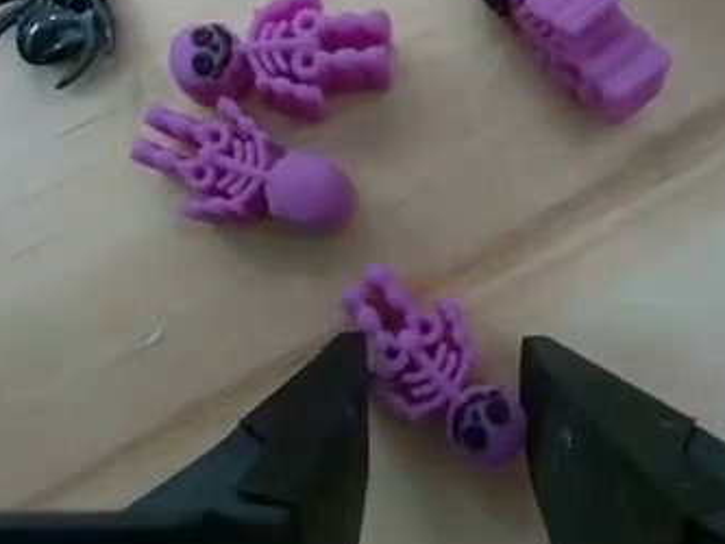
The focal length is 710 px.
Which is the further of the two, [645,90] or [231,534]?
[645,90]

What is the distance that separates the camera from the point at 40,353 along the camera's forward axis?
12.0cm

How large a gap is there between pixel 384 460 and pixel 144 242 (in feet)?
0.174

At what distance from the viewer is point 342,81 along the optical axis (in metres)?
0.111

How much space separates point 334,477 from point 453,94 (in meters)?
0.067

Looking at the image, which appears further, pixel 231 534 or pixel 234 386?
pixel 234 386

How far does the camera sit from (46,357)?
0.120 m

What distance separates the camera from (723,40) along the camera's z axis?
10.7 centimetres

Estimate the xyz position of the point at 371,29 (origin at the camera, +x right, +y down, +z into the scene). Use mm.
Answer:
(1, -37, 107)

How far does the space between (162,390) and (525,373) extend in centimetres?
5.9

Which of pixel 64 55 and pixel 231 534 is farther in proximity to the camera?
pixel 64 55

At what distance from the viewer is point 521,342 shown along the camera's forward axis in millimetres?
109

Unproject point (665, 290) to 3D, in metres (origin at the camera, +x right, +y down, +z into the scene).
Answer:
(0.046, 0.003, 0.107)

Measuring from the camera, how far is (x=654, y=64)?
96 mm

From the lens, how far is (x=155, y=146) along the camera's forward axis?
110 millimetres

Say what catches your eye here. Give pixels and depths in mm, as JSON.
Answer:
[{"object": "black spider", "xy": [51, 7], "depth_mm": 120}, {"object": "purple skeleton", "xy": [421, 351], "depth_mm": 106}]

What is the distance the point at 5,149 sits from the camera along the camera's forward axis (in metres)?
0.123

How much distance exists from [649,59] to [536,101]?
0.019 m
